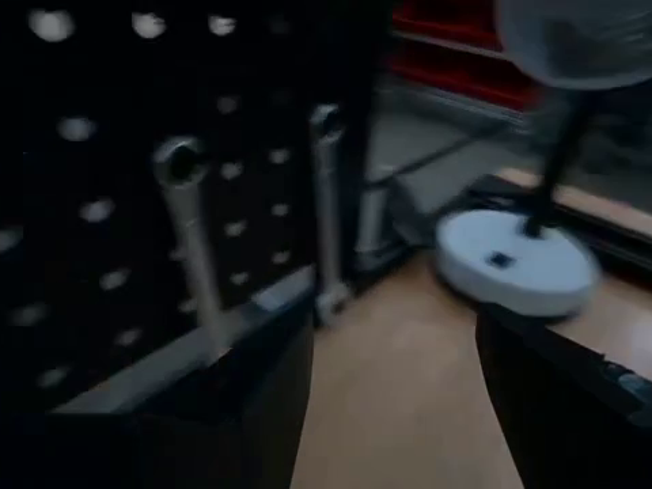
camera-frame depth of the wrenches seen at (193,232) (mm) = 202
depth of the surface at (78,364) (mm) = 192
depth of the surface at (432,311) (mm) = 325
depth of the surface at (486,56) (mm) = 2993
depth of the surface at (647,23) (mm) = 244
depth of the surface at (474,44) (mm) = 2982
